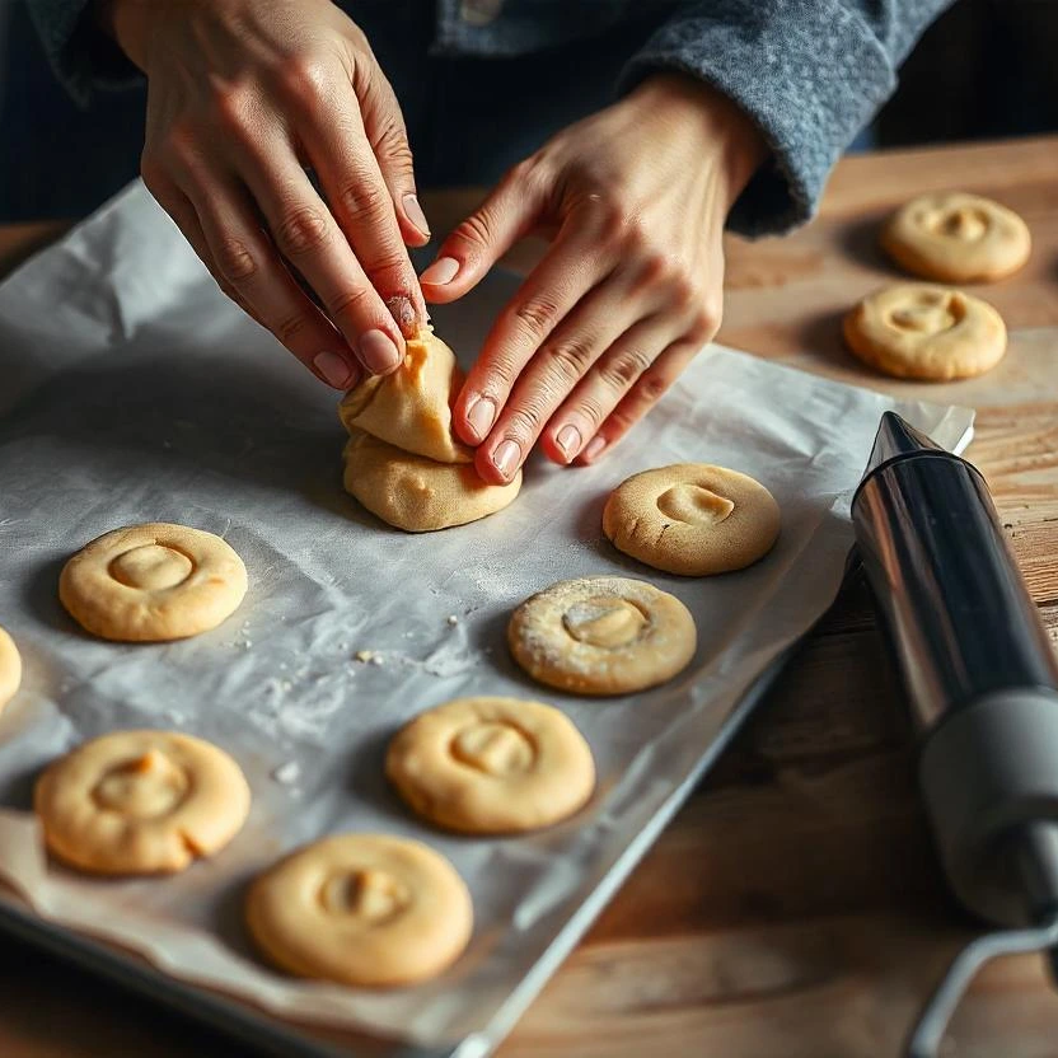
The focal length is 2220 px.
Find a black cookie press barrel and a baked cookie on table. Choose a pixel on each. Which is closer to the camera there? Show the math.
Black cookie press barrel: pixel (982, 687), depth ≈ 65.0 cm
Baked cookie on table: pixel (958, 238), depth ≈ 95.4 cm
Comparison: 65.0 < 95.4
Answer: black cookie press barrel
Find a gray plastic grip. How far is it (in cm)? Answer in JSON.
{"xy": [1012, 792], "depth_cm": 62.2}
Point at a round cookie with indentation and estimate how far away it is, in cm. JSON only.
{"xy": [360, 912], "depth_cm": 63.5}
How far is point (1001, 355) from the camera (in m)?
0.891
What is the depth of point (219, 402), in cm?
87.4
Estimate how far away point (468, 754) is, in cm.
68.6
